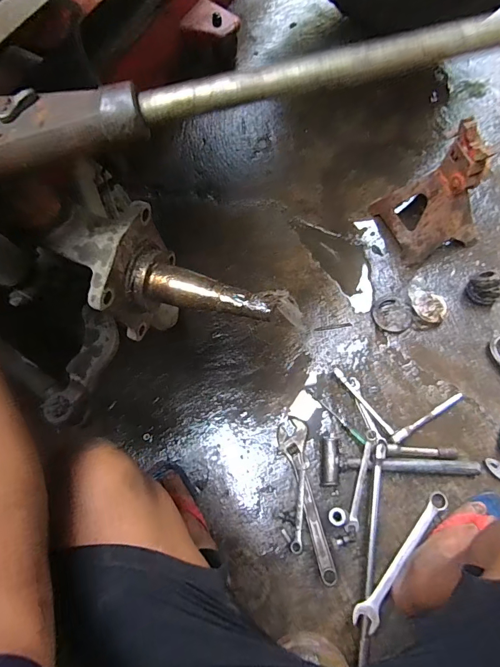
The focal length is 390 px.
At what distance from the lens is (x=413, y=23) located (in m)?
1.01

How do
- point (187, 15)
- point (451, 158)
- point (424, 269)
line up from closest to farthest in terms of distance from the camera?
point (451, 158) < point (424, 269) < point (187, 15)

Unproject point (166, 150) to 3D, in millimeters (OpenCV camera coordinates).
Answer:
(-223, -491, 1048)

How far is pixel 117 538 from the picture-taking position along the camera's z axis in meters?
0.35

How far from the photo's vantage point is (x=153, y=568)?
1.178 feet

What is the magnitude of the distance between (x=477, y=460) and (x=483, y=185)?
2.171ft

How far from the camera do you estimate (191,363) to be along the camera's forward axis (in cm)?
85.4

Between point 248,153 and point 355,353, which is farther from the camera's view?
point 248,153

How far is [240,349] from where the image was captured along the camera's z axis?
864mm

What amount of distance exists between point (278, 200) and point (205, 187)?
197 millimetres

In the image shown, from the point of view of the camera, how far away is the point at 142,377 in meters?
0.83

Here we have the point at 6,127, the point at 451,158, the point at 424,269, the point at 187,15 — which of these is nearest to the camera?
the point at 6,127

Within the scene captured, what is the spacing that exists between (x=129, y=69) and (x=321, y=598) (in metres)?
1.23

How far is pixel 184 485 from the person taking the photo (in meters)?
0.76

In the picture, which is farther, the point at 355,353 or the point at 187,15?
the point at 187,15

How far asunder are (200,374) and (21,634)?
620mm

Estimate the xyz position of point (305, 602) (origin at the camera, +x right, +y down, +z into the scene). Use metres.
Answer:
(0.099, 0.484, 0.703)

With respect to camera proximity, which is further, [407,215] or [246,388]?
[407,215]

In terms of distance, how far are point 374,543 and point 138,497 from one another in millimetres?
526

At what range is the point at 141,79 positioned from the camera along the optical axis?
0.99m

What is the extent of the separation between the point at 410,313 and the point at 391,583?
529 mm

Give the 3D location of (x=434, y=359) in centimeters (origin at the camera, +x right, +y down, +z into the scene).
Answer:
(39.7, 5.7, 84.4)

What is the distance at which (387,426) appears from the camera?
2.589 ft
